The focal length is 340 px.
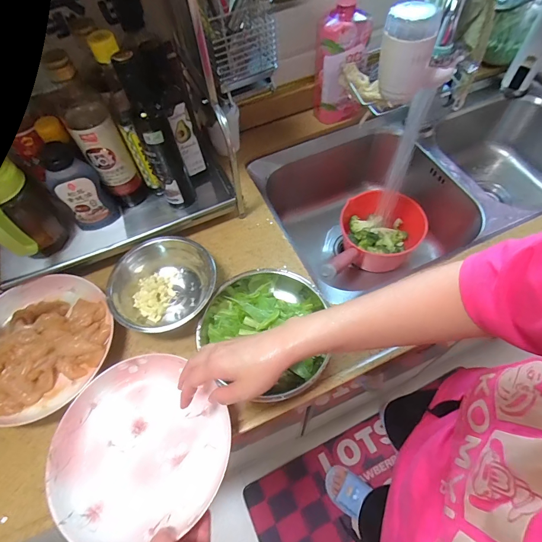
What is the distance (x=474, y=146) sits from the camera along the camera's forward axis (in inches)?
33.86

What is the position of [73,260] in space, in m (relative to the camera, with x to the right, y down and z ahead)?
(-0.307, -0.016, 0.533)

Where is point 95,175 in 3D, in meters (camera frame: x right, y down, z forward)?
(-0.262, -0.142, 0.511)

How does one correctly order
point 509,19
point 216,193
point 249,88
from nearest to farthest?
point 249,88 → point 216,193 → point 509,19

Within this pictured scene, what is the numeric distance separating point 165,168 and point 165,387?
313 millimetres

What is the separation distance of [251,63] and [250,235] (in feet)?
0.833

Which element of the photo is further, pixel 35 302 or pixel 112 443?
pixel 35 302

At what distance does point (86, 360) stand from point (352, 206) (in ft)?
1.936

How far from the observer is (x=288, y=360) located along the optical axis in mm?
323

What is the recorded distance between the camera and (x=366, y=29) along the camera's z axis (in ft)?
1.967

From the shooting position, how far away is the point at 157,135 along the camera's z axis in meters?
0.461

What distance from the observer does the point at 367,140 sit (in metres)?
0.759

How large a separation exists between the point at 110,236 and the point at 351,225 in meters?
0.513

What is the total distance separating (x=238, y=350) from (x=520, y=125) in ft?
2.954

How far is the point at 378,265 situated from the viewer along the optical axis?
758 mm

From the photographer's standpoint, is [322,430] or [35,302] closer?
[35,302]

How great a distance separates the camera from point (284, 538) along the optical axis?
0.977 metres

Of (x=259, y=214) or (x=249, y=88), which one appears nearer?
(x=249, y=88)

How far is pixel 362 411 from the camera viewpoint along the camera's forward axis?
1.123 meters

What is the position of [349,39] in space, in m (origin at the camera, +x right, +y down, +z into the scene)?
(0.133, -0.393, 0.583)

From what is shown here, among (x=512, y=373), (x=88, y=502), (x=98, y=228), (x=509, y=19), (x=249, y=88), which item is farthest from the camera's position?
(x=509, y=19)

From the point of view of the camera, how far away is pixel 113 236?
55.5 centimetres

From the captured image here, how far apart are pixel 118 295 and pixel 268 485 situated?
0.848m
